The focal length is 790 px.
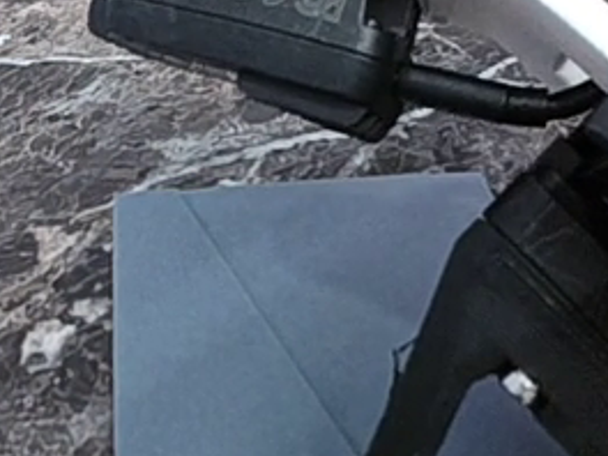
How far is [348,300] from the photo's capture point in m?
0.200

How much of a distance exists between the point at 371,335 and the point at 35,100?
0.149 m

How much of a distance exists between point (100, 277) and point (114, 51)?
0.116m

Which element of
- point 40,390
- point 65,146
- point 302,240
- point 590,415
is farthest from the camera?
point 65,146

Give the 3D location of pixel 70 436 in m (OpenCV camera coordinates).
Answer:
(-0.053, 0.046, 0.169)

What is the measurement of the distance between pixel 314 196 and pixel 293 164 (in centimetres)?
1.7

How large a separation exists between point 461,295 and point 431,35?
217 millimetres

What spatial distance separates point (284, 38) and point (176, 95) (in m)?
0.156

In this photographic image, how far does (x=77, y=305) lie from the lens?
197 mm

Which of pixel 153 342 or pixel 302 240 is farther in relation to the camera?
pixel 302 240

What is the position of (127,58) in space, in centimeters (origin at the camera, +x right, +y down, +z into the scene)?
(-6.4, -6.4, 28.5)

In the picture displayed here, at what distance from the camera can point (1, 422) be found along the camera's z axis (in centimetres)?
17.0

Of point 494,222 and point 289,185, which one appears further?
point 289,185

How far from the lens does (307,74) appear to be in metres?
0.117

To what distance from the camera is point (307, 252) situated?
0.213 metres

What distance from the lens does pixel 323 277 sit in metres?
0.206

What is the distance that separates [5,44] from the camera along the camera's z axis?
29.3 centimetres

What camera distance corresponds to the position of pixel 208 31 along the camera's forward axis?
0.394 ft

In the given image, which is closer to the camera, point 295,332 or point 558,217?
point 558,217

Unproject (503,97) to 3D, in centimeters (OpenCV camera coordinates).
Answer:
(3.2, -2.1, 12.3)

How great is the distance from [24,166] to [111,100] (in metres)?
0.042

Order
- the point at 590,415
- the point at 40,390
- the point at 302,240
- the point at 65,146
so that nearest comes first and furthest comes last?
the point at 590,415 → the point at 40,390 → the point at 302,240 → the point at 65,146

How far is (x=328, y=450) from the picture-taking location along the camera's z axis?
168 millimetres
